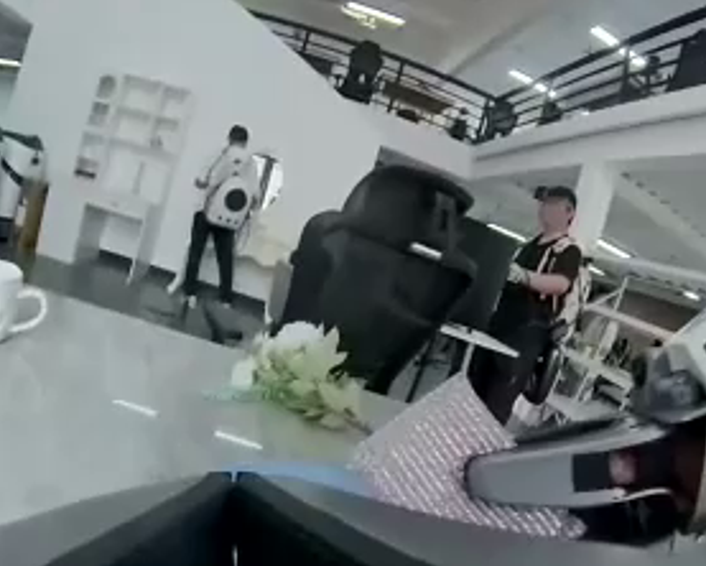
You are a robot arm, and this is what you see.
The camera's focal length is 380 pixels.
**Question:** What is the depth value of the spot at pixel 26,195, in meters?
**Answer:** 2.625 meters.

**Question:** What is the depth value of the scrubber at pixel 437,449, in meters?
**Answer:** 0.221 meters.

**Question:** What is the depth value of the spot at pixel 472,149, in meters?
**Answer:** 5.234 meters.

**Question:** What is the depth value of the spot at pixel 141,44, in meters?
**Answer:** 2.994 meters.

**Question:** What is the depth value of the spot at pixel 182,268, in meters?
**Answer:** 3.197 meters.

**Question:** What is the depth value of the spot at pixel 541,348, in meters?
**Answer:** 2.242 meters.

